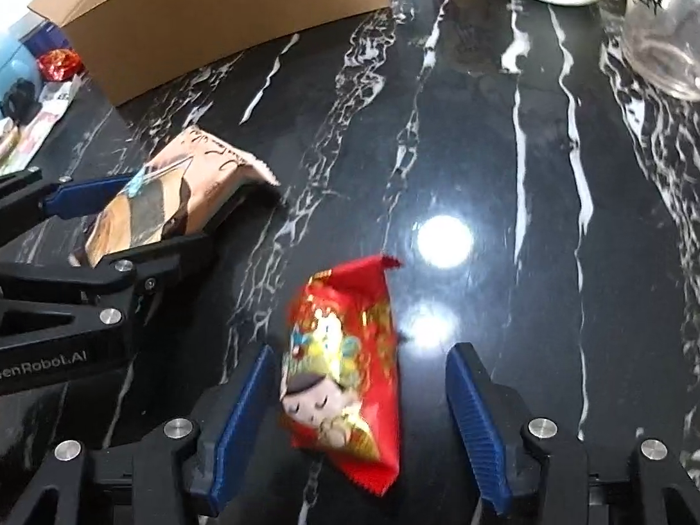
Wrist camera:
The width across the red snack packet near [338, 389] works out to 0.031 meters.
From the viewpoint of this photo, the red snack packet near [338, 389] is 0.094 meters away.
